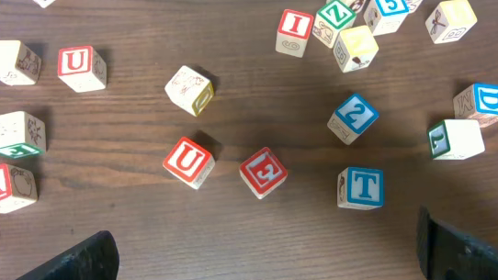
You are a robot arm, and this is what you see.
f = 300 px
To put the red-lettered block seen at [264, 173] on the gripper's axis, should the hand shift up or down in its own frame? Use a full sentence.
To aim directly at the red-lettered block seen at [264, 173], the end effector must shift, in its own frame, down.
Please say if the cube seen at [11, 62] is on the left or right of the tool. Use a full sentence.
Horizontally, the cube seen at [11, 62] is offset from the gripper to the left.
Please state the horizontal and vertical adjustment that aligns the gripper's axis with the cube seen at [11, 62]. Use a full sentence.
The sideways and vertical offset from the gripper's axis to the cube seen at [11, 62] is 9.0 inches to the left and 1.1 inches up.
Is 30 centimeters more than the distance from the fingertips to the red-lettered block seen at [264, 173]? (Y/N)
Y
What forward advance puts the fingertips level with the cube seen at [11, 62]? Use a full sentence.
Along the gripper's pointing direction, the cube seen at [11, 62] lies ahead of the fingertips by 7.9 inches.
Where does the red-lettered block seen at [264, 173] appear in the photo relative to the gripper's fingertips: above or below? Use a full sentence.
In the photo, the red-lettered block seen at [264, 173] is above the gripper's fingertips.
